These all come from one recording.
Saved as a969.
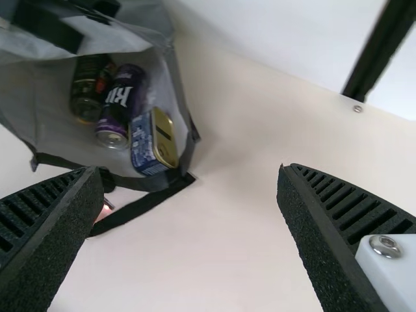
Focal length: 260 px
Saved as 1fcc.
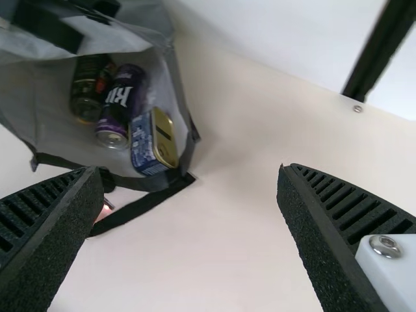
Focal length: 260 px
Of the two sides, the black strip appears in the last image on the right.
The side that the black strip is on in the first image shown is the right.
